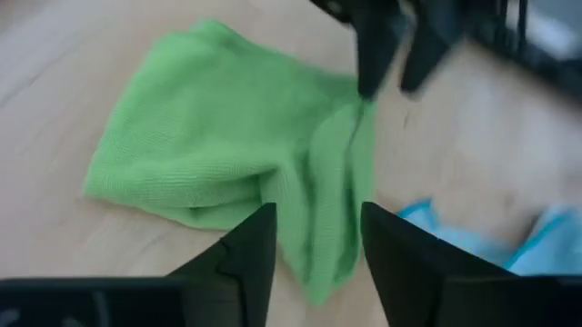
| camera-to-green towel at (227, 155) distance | 18.5 cm. |
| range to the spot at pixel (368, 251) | 9.6 cm. |
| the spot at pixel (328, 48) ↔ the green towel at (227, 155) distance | 17.8 cm. |
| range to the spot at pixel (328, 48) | 29.9 cm. |
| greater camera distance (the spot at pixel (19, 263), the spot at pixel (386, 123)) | The spot at pixel (386, 123). |
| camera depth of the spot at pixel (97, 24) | 23.0 cm. |
